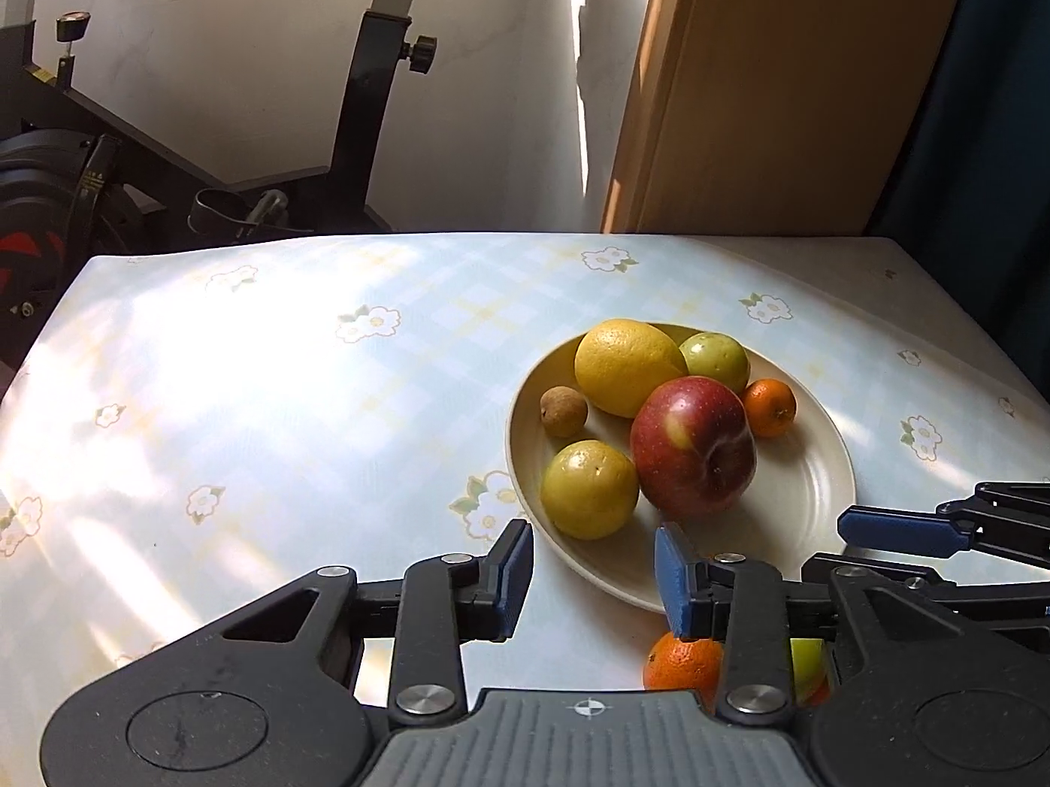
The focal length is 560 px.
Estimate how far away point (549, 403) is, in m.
0.300
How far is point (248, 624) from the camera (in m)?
0.073
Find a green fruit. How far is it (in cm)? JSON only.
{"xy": [715, 358], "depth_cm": 32.2}
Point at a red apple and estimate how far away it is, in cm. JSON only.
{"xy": [692, 444], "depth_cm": 24.8}
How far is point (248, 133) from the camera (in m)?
0.804
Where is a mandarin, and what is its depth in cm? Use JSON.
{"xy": [770, 407], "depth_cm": 31.9}
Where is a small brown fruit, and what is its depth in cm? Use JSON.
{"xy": [564, 411], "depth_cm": 29.8}
